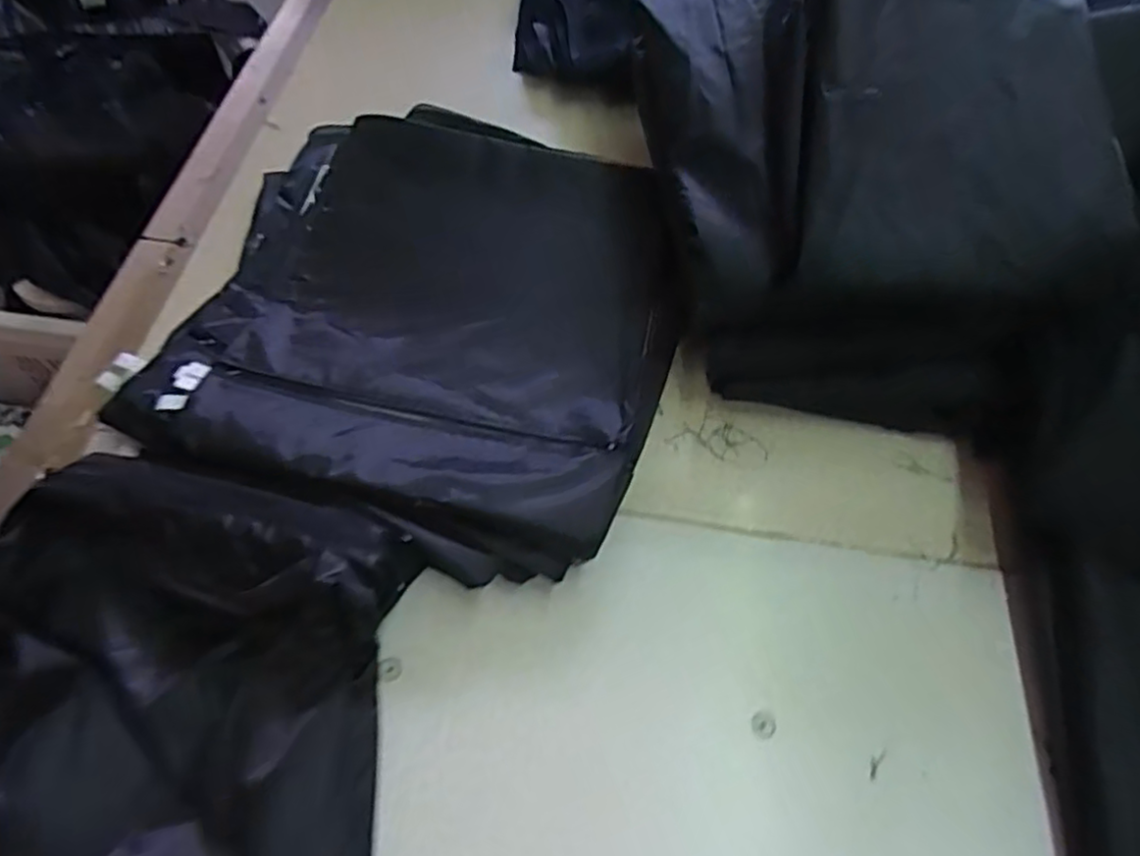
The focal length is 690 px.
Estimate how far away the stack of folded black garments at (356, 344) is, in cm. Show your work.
Edge pixels: (165, 340), (612, 523)
Real size ~ 35.7 cm
Apparent size = sqrt((612 - 165)**2 + (523 - 340)**2) = 483 px
Depth = focal length * real size / apparent size = 690 * 35.7 / 483 = 51.0 cm
